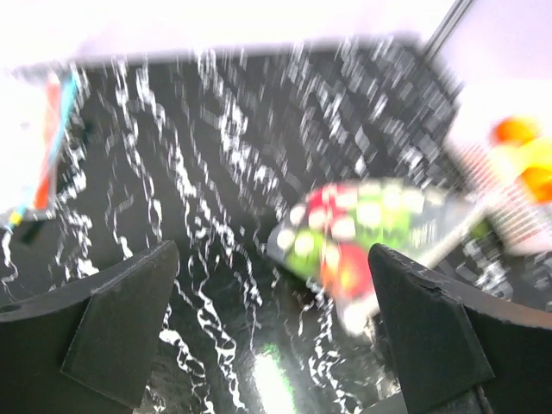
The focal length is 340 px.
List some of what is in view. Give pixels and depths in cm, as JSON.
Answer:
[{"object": "bag", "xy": [366, 231], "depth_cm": 42.1}]

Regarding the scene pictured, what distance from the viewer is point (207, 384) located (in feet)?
1.362

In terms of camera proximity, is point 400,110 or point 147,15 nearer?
point 147,15

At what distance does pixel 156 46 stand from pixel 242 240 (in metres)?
0.431

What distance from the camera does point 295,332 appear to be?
467 millimetres

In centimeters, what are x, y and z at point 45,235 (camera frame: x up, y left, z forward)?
(-3.6, 32.1, 46.0)

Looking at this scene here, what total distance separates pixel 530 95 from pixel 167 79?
740 millimetres

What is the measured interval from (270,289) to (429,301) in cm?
40.8

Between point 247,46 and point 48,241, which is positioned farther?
point 247,46

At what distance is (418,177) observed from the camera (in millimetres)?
655

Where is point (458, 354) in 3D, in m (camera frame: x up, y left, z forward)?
(-0.033, -0.042, 0.076)

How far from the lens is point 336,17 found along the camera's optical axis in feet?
2.461

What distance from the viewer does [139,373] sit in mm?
111

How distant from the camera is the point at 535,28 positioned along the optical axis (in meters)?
0.708

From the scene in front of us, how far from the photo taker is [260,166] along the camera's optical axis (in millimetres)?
591

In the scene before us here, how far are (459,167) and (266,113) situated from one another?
41.1 cm

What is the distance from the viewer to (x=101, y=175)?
521 millimetres

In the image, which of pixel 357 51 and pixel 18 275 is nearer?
pixel 18 275
